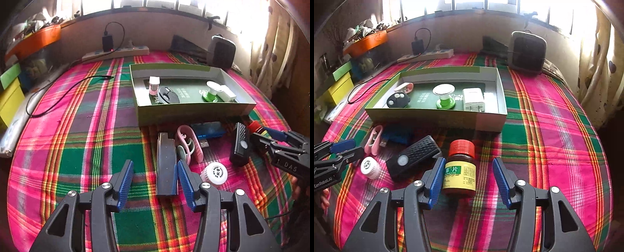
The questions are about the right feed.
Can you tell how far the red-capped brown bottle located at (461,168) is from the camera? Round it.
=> approximately 10 centimeters
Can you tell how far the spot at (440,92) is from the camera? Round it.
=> approximately 17 centimeters
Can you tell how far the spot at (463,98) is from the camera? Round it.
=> approximately 19 centimeters
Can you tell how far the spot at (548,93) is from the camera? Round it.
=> approximately 24 centimeters
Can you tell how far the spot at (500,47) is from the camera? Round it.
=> approximately 38 centimeters
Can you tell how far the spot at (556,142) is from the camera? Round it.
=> approximately 15 centimeters
